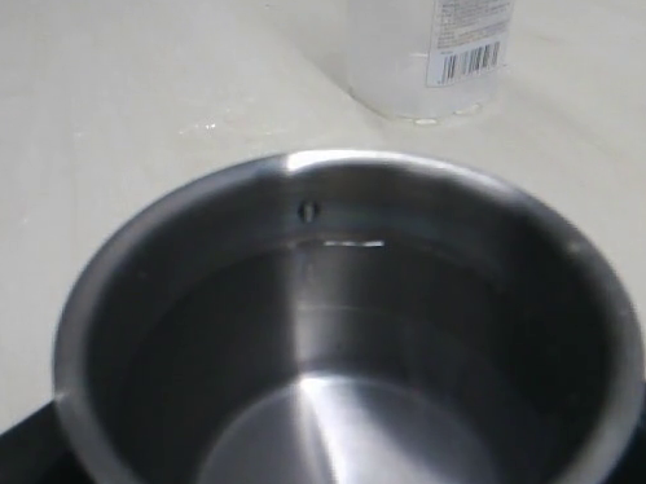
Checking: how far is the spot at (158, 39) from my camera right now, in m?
0.421 metres.
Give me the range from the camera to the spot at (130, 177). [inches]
11.9 inches.
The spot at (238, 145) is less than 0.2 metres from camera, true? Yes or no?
No.
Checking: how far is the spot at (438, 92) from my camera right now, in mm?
326 millimetres.
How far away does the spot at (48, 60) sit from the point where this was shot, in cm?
40.2 centimetres.
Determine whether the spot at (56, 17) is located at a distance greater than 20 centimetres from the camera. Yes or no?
Yes.
